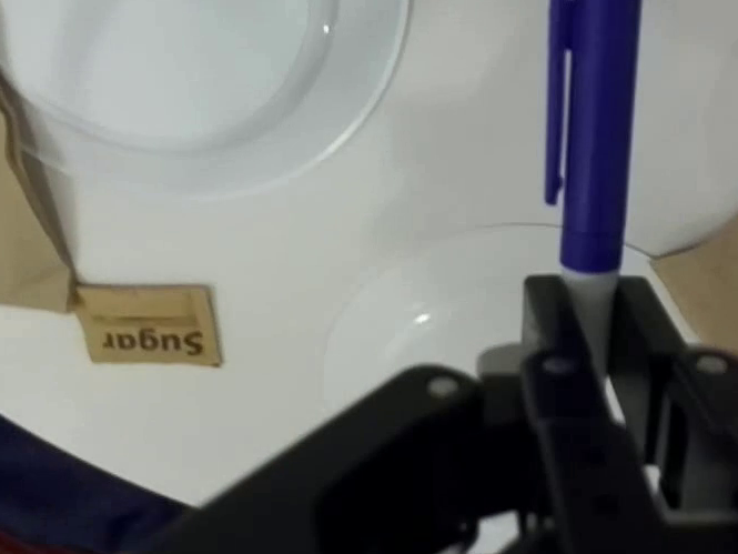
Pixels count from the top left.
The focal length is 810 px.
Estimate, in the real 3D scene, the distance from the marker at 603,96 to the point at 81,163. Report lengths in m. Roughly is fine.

0.25

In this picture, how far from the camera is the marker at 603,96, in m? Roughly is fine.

0.14

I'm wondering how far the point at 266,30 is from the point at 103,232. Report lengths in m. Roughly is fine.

0.12

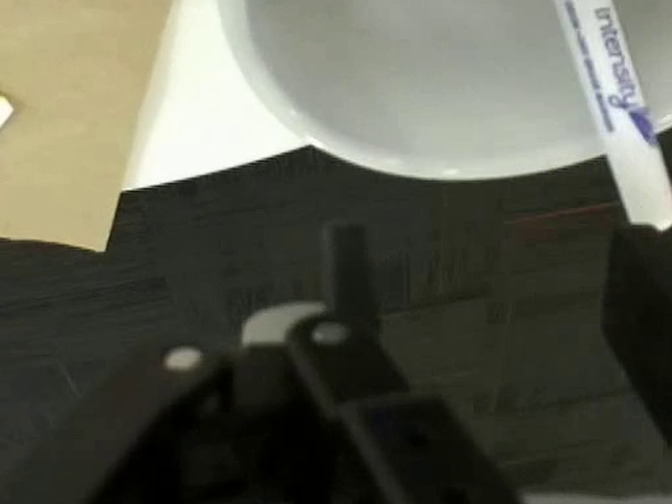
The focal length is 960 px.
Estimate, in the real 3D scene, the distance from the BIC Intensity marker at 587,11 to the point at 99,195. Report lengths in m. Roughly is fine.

0.19

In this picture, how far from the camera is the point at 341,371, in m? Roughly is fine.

0.12

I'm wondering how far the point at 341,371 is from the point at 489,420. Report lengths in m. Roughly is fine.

2.51

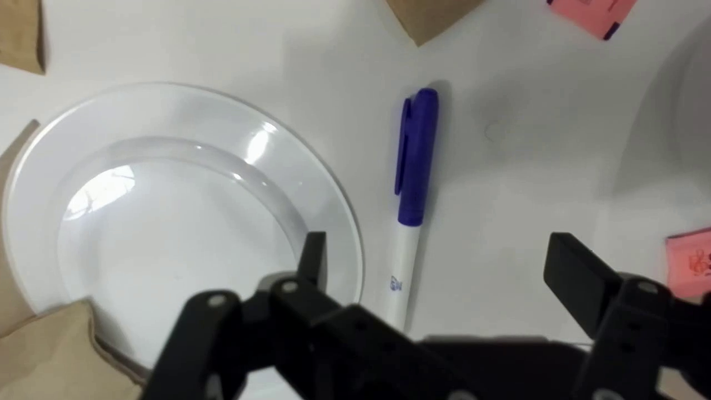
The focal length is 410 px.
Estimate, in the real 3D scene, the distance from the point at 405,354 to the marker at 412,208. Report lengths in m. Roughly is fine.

0.12

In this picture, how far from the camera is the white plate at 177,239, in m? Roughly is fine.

0.21

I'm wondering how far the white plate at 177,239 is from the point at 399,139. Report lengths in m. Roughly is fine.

0.13

